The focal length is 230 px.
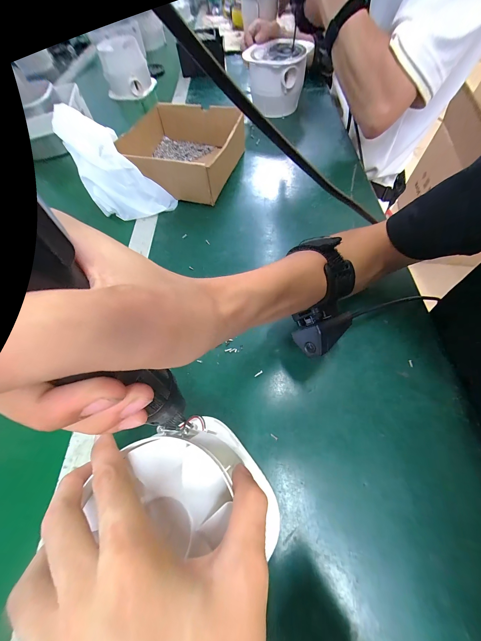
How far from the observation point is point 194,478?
0.163 meters

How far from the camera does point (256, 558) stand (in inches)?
4.25

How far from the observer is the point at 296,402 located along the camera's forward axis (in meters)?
0.261

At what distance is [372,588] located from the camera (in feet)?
0.612

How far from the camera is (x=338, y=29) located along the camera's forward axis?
36.5cm

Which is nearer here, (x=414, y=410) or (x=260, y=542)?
(x=260, y=542)

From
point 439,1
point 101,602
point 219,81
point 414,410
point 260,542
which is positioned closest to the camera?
point 101,602

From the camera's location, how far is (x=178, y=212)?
427 mm

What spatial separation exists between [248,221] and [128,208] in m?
0.218

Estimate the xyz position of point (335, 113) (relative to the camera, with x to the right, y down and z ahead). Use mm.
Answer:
(236, -512, 557)

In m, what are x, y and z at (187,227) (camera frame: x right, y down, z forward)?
(-0.094, -0.165, 0.401)

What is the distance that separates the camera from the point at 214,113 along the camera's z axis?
448mm

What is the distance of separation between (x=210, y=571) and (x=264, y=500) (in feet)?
0.135

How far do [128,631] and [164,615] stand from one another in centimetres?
1.2

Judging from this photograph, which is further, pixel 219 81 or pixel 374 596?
pixel 219 81

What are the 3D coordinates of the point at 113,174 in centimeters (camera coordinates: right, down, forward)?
(-21.5, -24.7, 38.1)

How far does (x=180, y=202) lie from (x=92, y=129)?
16.5 centimetres

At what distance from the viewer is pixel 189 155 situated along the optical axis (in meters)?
0.492

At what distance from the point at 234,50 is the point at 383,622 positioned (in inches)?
49.62

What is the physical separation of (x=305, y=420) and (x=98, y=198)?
0.488 metres

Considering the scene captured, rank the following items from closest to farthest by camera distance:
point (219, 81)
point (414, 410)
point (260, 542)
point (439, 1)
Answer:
point (260, 542)
point (414, 410)
point (439, 1)
point (219, 81)

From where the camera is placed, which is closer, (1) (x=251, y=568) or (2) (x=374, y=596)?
(1) (x=251, y=568)

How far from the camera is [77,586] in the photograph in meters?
0.098
